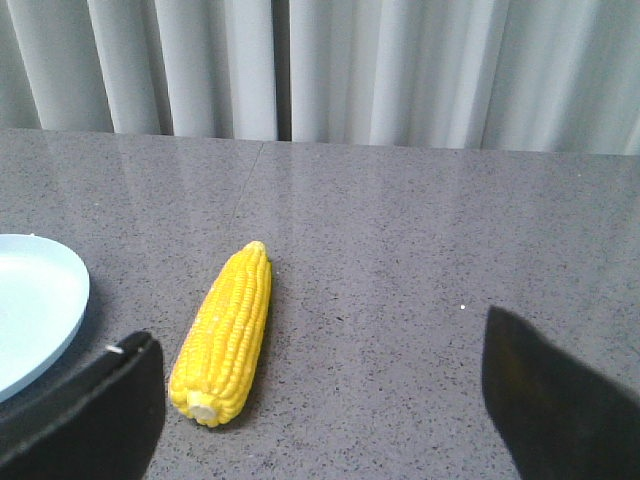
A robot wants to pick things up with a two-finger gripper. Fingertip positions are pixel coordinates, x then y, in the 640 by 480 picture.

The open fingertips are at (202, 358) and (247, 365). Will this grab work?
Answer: No

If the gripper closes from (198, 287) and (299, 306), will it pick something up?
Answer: Yes

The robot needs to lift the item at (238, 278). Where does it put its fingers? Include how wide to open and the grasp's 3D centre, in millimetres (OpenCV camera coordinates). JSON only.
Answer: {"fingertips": [[183, 319], [291, 322]], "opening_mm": 83, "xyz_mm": [-61, 71, 379]}

